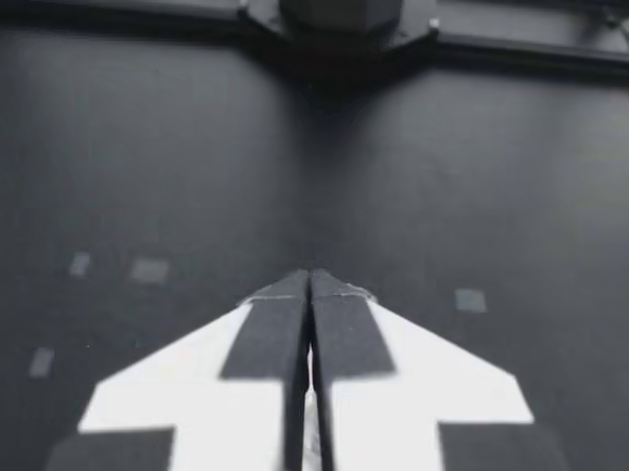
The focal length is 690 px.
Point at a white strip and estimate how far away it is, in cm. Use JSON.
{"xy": [42, 358], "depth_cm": 40.4}
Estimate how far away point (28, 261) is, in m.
0.456
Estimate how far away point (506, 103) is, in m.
0.631
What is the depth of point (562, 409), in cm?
40.6
